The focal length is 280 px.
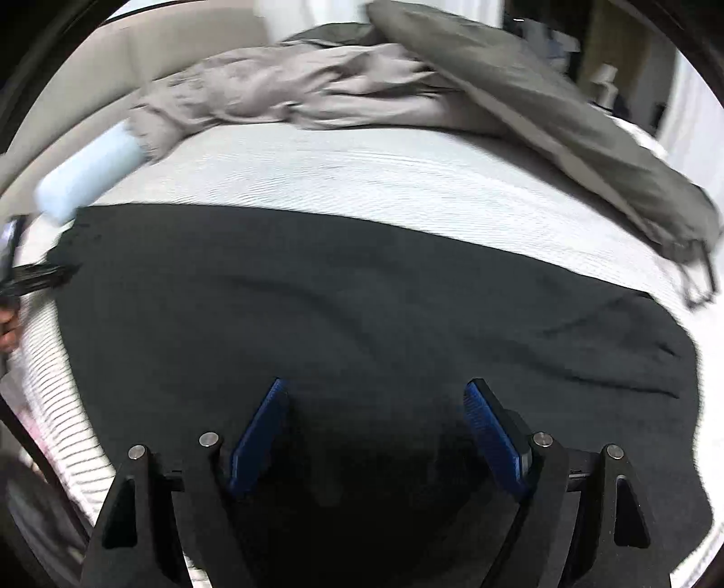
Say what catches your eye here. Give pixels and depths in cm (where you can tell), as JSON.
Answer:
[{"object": "mattress", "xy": [362, 180], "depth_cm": 36.2}, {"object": "pillow", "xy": [86, 177]}, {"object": "darker grey cover", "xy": [565, 135]}, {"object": "pants", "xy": [362, 308]}, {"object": "grey bedding", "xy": [294, 91], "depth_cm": 52.3}]

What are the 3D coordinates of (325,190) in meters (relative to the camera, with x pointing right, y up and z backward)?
(-0.059, 0.150, -0.344)

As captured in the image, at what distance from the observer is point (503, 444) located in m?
0.071

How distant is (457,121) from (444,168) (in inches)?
8.11

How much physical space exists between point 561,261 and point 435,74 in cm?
46.7

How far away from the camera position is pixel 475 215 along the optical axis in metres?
0.313

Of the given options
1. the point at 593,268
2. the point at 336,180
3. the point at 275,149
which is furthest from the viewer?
the point at 275,149

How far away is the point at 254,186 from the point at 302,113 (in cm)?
33.2

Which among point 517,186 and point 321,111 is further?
point 321,111

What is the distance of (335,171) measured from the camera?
1.255 feet

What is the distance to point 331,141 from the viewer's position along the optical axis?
1.567 ft

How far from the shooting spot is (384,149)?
44.6 centimetres

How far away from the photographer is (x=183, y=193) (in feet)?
1.207

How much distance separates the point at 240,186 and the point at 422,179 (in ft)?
0.897

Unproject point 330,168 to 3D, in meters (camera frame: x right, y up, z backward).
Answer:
(-0.061, 0.209, -0.392)

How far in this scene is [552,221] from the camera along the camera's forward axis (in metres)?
0.320

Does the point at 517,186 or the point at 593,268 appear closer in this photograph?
the point at 593,268

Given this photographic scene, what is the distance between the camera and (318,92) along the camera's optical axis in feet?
1.661
